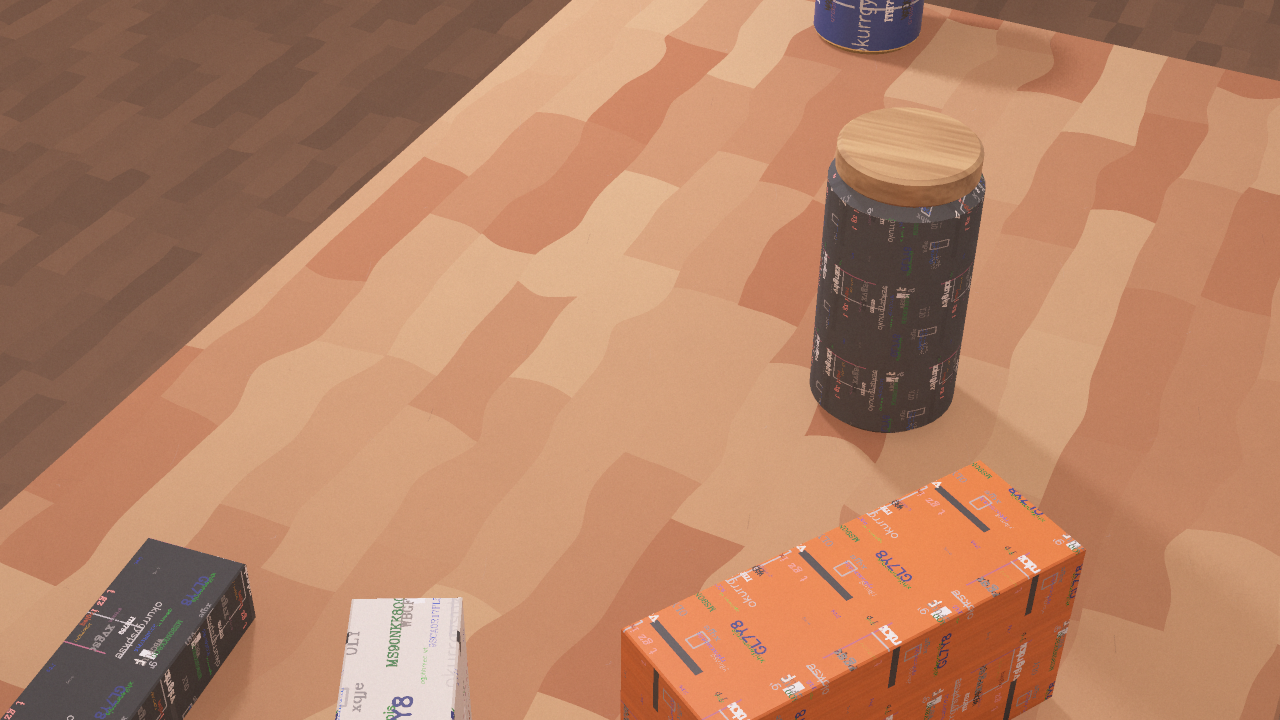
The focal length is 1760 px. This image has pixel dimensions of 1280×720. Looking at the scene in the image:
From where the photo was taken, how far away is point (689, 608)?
67.4 cm

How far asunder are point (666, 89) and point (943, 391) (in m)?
0.365

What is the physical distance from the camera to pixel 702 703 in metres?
0.637

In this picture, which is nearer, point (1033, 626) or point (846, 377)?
point (1033, 626)

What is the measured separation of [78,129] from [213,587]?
7.425 ft

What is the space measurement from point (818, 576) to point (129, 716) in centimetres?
27.9

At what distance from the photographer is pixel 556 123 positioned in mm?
1126

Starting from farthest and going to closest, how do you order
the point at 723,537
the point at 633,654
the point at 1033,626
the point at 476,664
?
the point at 723,537, the point at 476,664, the point at 1033,626, the point at 633,654

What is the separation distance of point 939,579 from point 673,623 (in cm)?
10.7

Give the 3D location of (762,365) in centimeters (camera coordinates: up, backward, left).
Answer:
(-0.3, -93.5, -6.5)

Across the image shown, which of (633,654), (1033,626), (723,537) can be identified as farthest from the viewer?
(723,537)

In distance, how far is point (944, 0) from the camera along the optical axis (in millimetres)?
3229

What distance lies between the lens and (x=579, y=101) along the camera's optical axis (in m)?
1.148

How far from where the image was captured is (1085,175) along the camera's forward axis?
108.4 centimetres

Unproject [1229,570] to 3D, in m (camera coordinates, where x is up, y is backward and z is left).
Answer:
(-0.098, -0.819, -0.274)

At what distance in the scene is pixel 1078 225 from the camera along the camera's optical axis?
1.041 meters

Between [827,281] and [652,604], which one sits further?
[827,281]

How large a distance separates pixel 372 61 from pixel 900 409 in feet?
7.543

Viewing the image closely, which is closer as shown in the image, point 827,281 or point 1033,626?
point 1033,626

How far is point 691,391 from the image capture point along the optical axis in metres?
0.917

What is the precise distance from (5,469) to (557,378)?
1.494 metres

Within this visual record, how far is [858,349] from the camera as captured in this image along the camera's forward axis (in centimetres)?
85.8

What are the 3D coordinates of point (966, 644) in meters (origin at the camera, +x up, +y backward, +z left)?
(-0.111, -0.689, -0.128)
